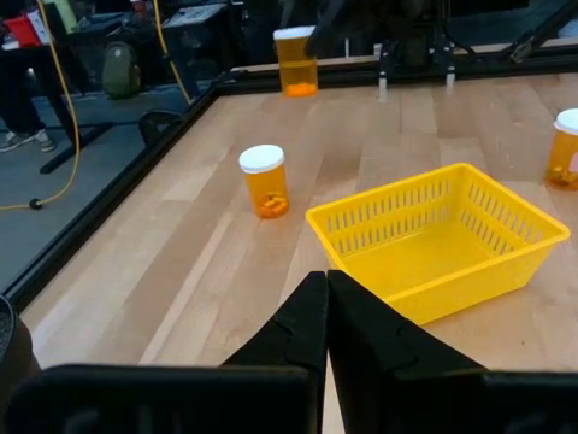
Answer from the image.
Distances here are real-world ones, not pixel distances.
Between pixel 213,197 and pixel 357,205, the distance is 20 cm.
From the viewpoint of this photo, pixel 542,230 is 27 cm away.
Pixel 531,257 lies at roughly 26 cm from the camera.
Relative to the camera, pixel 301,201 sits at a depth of 43 cm.
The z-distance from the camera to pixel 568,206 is 36 cm.
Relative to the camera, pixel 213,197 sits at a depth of 46 cm.
